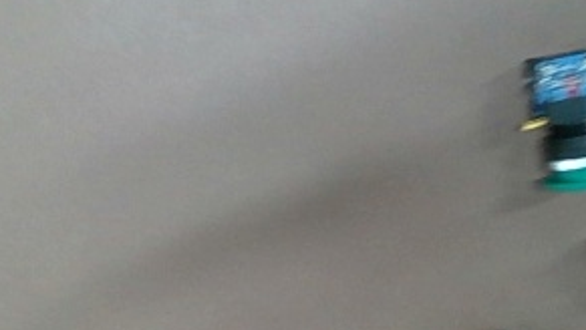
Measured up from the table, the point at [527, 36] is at 0.0 cm.
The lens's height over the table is 46.8 cm.
